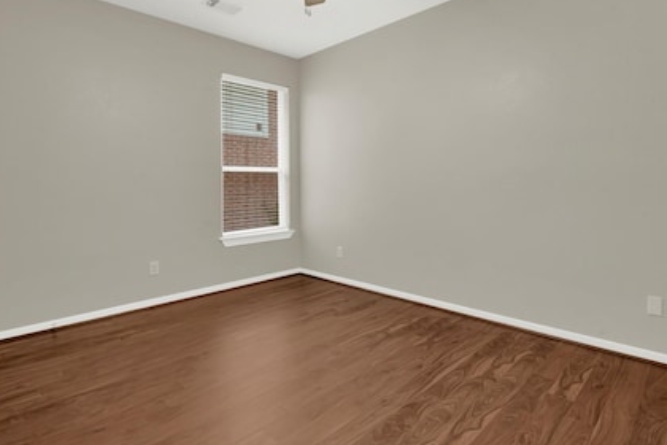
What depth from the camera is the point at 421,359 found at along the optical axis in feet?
8.54

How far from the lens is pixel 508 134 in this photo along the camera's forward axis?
9.71 feet

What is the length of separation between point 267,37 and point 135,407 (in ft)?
11.4

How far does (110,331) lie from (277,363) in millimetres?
1517

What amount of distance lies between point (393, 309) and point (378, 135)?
5.60 ft

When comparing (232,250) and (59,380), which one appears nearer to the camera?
(59,380)

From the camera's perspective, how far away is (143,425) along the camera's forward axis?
2.06 metres

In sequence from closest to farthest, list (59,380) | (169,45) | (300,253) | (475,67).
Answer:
(59,380)
(475,67)
(169,45)
(300,253)

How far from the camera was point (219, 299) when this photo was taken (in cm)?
406

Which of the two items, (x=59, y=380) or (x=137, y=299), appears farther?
(x=137, y=299)

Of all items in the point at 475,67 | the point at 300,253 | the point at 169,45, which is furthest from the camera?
the point at 300,253

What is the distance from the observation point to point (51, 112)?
10.5 ft

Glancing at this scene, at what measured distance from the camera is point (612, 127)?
2.43 meters

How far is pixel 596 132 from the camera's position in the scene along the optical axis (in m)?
2.50

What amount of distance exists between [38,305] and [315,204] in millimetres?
2677

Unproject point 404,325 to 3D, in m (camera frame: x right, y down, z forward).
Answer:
(0.59, 0.81, 3.23)

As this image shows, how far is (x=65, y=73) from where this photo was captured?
3250 millimetres

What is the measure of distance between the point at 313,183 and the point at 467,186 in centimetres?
204

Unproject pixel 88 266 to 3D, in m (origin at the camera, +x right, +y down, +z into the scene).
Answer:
(-2.02, 0.34, 3.49)

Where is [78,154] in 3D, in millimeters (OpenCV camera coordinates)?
(-2067, -576, 3363)

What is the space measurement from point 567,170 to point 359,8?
2.24 metres

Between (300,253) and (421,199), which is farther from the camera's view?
(300,253)

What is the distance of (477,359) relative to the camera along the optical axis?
256cm
